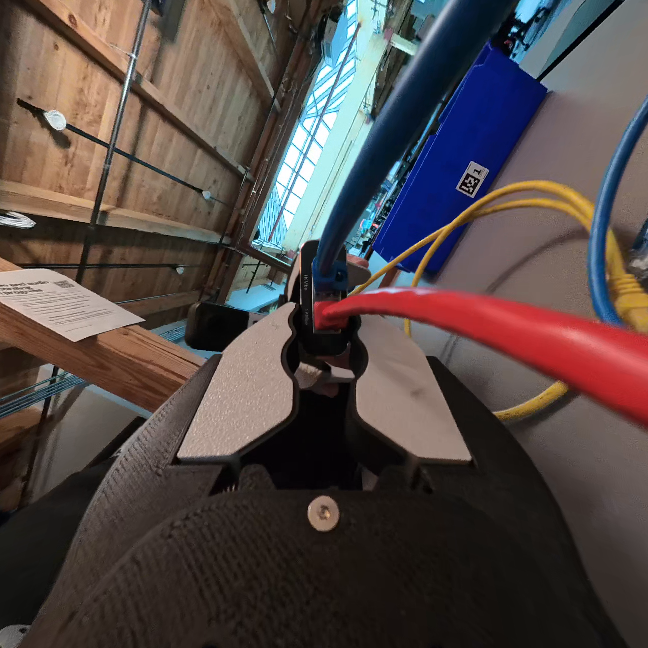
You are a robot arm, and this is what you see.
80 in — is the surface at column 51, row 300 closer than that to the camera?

yep

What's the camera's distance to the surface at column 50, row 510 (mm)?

302 mm

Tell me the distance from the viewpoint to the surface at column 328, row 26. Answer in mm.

3998 mm

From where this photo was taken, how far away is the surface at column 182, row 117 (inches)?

114.0 in

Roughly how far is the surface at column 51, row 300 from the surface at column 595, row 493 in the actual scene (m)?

1.295 m

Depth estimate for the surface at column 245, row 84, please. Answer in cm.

403.2 cm

